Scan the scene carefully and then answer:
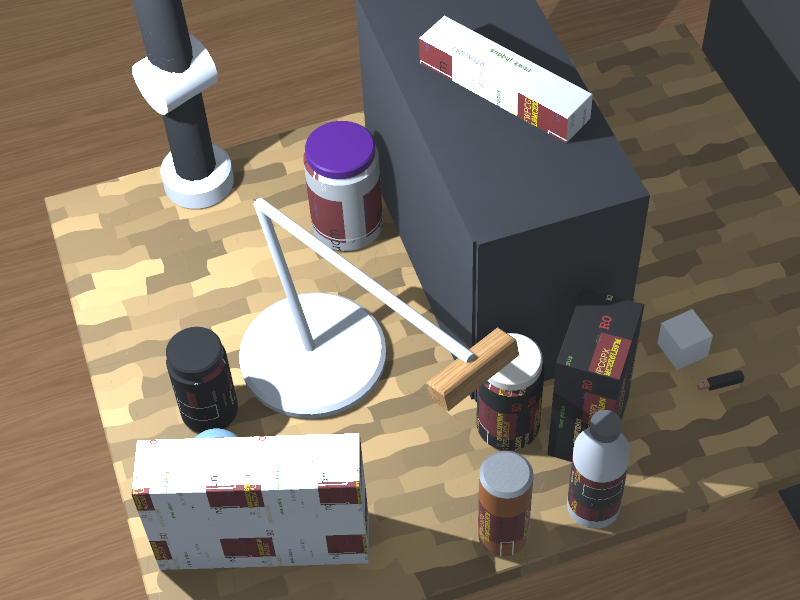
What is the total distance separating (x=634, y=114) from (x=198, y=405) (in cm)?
70.1

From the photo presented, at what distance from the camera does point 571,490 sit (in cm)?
150.4

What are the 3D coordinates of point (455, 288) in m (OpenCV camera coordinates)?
(0.059, -0.012, 1.542)

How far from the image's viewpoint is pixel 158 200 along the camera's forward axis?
5.965ft

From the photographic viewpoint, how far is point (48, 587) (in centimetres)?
218.9

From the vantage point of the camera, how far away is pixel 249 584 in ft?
4.94

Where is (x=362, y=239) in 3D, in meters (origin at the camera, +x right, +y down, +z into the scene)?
(-0.045, -0.072, 1.744)

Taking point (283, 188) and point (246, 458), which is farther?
point (283, 188)

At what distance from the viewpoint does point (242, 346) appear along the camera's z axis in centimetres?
166.4

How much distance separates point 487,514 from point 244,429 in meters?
0.32

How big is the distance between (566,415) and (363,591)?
0.28 meters

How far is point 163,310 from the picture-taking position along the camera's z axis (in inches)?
67.61

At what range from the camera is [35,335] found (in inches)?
97.02

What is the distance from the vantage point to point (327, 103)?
2761mm

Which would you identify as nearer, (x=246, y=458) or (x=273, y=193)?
(x=246, y=458)

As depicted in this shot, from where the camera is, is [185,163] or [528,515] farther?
[185,163]

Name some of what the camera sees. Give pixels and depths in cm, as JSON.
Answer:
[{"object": "plug", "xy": [721, 381], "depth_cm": 161.8}, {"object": "can", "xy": [504, 503], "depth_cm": 141.7}]

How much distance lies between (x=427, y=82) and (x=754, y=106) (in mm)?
602
